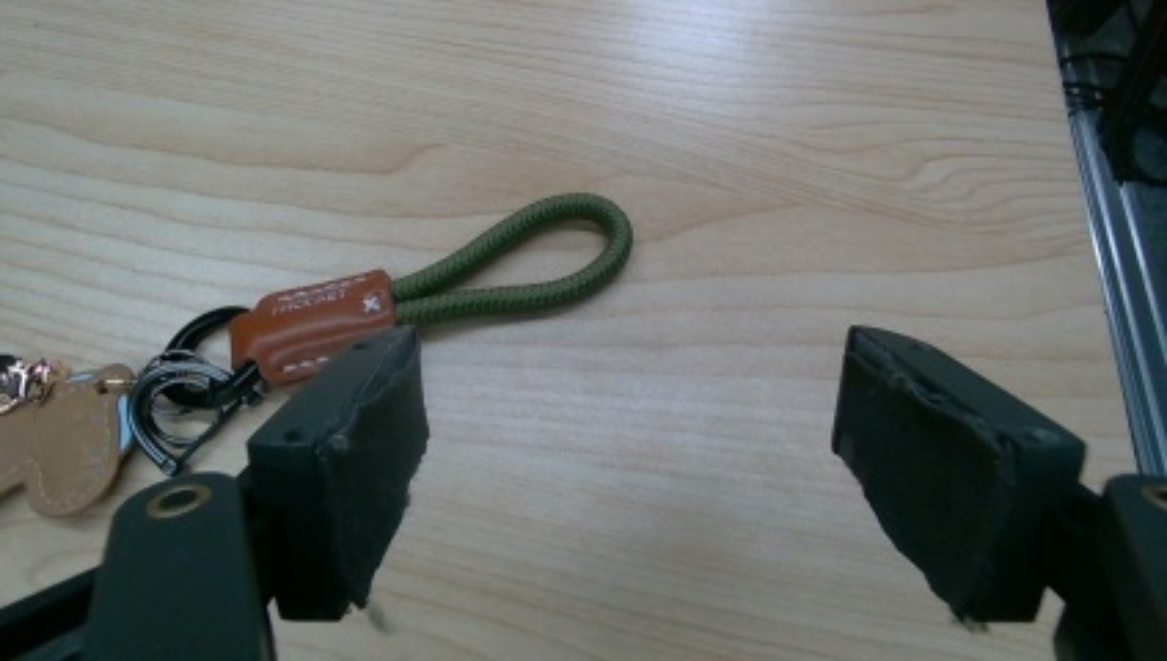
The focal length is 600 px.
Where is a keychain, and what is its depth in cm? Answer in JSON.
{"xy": [306, 323], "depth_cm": 14.1}
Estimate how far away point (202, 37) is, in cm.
19.0
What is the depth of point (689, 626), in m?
0.132
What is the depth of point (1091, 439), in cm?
15.3
